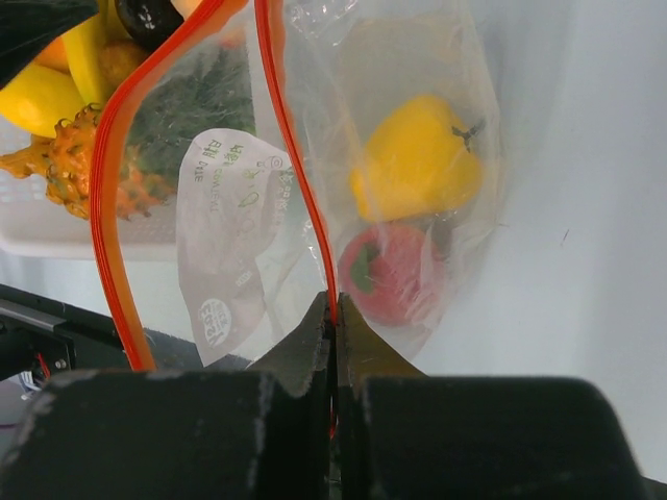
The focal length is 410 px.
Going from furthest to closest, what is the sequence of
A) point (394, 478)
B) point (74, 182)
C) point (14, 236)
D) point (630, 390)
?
point (14, 236) > point (74, 182) > point (630, 390) > point (394, 478)

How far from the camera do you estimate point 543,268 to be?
297 millimetres

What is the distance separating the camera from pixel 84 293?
1.780ft

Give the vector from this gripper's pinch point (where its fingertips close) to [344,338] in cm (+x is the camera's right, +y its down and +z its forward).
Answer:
(0.3, 0.4, -5.1)

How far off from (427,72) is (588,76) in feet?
0.35

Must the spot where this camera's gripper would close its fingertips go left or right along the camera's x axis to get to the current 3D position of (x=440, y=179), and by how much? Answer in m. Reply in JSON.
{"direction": "right", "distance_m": 0.067}

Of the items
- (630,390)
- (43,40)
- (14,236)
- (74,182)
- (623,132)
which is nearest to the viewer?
(43,40)

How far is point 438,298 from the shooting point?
1.054ft

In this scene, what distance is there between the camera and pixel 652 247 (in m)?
0.27

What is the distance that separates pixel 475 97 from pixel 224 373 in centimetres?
30.5

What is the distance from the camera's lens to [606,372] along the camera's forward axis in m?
0.29

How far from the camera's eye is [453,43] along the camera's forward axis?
11.46 inches

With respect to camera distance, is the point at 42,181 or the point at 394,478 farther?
the point at 42,181

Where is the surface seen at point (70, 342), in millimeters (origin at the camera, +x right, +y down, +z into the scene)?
(-378, 126, 569)

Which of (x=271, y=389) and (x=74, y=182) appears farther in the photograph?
(x=74, y=182)

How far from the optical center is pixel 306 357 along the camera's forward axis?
8.7 cm

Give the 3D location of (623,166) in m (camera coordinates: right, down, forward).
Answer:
(0.186, -0.057, 0.263)

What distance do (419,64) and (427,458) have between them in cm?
32.1

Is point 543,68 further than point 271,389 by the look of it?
Yes

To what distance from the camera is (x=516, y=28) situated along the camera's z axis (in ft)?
0.89

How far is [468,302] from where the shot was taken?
326 millimetres

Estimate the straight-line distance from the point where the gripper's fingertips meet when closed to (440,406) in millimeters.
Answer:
118

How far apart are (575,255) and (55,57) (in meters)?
0.48

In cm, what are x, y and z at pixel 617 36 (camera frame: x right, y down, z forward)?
(17.3, -13.4, 25.0)

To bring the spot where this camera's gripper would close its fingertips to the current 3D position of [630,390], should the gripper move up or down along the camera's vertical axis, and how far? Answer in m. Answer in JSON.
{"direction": "down", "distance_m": 0.082}

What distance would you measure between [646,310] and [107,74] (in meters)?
0.45

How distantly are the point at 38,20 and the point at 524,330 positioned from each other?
0.36 metres
